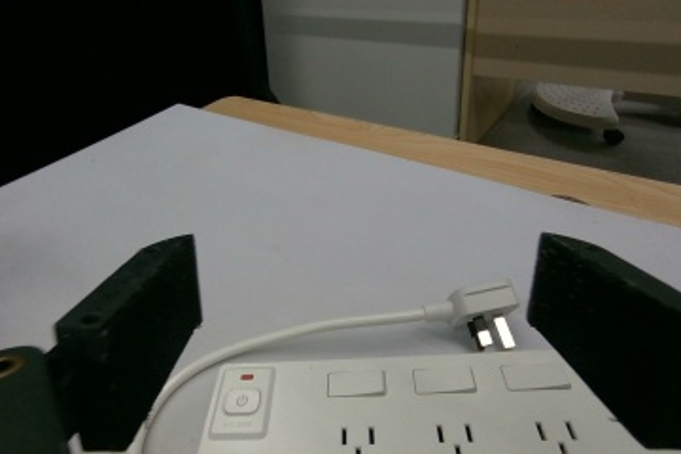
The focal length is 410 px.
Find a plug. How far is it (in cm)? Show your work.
Pixel: (477, 305)
Edges: (426, 314), (506, 314)
Span in the image = 506 - 426 = 80 px
Real span ≈ 4.6 cm
Distance = focal length * real span / span in the image = 410 * 4.6 / 80 = 23.6 cm
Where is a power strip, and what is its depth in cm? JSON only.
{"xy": [506, 401], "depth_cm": 19.3}
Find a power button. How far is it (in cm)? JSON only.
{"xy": [241, 403], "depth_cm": 20.7}
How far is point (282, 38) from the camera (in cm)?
162.6
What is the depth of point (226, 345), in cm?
26.9
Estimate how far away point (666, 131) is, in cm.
153.9
